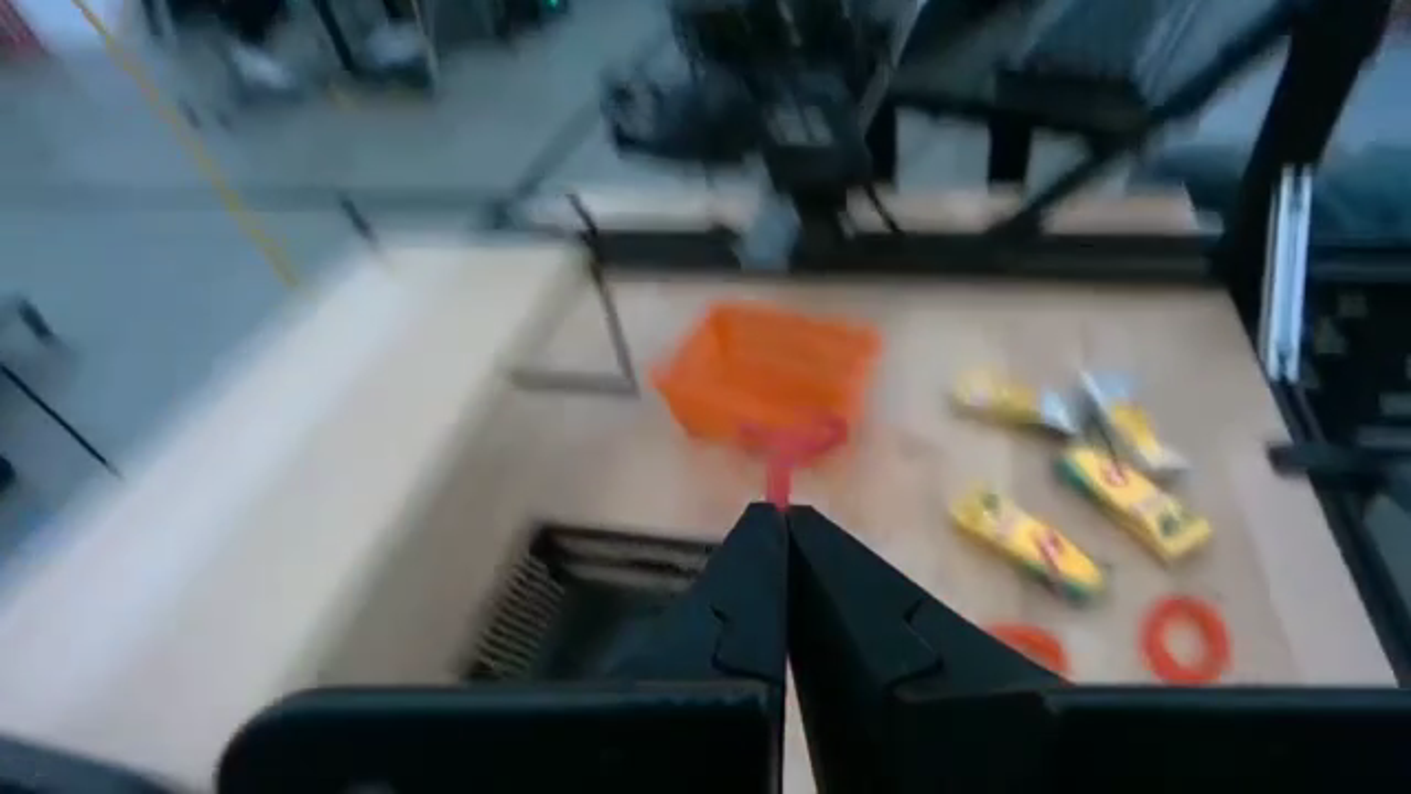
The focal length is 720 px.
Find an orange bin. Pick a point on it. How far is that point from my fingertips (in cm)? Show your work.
Where the fingertips would meet: at (777, 529), depth ≈ 11.0 cm
Orange bin: at (766, 373), depth ≈ 59.6 cm
Ahead = object depth − fingertip depth = 59.6 − 11.0 = 48.6 cm
Right of the fingertips ≈ 3.6 cm
Down from the fingertips ≈ -4.4 cm
Straight-line distance = √(ahead² + right² + down²) = √(48.6² + 3.6² + (-4.4)²) = 48.9 cm
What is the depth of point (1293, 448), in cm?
49.8
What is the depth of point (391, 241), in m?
0.570
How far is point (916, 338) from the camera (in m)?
0.641
